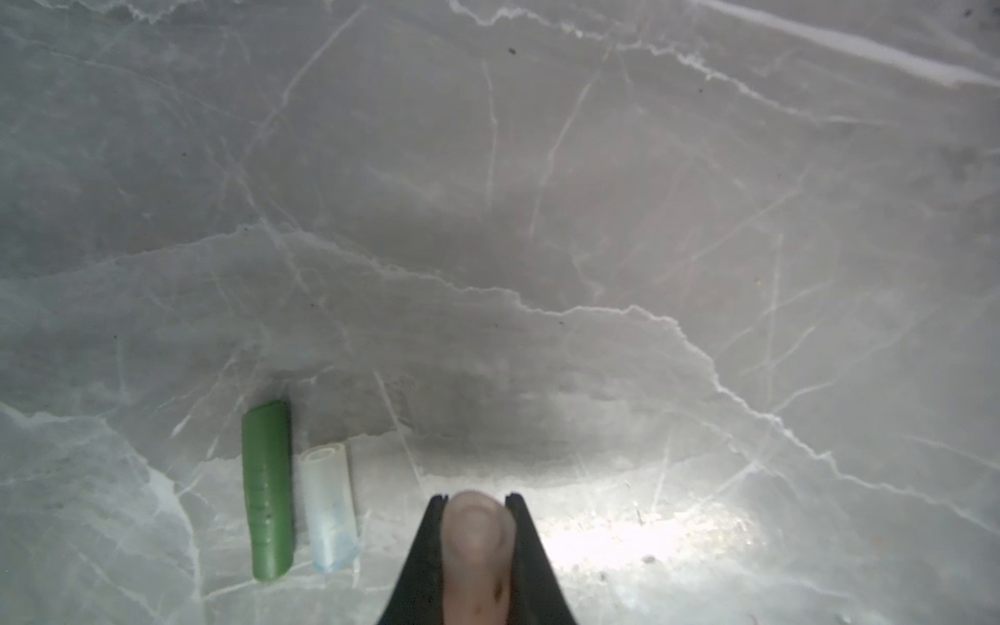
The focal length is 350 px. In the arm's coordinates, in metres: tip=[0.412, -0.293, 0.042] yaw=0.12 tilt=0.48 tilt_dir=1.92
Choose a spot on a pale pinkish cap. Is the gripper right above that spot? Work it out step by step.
Pale pinkish cap: at (475, 535)
Spot straight below the gripper: (486, 471)
Offset right in the image: about 0.002 m
Offset up in the image: about 0.007 m (measured in the arm's xy plane; from this camera angle, the point appears below the landing spot)
Image right, in the arm's axes = (cos(yaw), sin(yaw)) = (cos(0.12), sin(0.12)) = (0.993, 0.120)
Image up, in the arm's axes = (-sin(yaw), cos(yaw)) = (-0.120, 0.993)
Move = offset right * image right + offset up * image up = 0.002 * (0.993, 0.120) + 0.007 * (-0.120, 0.993) = (0.001, 0.007) m
Goal = tip + move = (0.412, -0.293) + (0.001, 0.007) = (0.413, -0.286) m
Distance to move = sqrt(0.001^2 + 0.007^2) = 0.007 m
Lined up (within 0.02 m)? 0.007 < 0.02, so yes
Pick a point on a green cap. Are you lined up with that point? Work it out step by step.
Green cap: at (266, 487)
Spot straight below the gripper: (486, 471)
Offset right in the image: about -0.075 m
Offset up in the image: about -0.004 m
Image right, in the arm's axes = (cos(yaw), sin(yaw)) = (cos(0.12), sin(0.12)) = (0.993, 0.120)
Image up, in the arm's axes = (-sin(yaw), cos(yaw)) = (-0.120, 0.993)
Move = offset right * image right + offset up * image up = -0.075 * (0.993, 0.120) + (-0.004) * (-0.120, 0.993) = (-0.074, -0.013) m
Goal = tip + move = (0.412, -0.293) + (-0.074, -0.013) = (0.338, -0.306) m
Distance to move = sqrt((-0.074)^2 + (-0.013)^2) = 0.075 m
Lined up (within 0.02 m)? 0.075 >= 0.02, so no
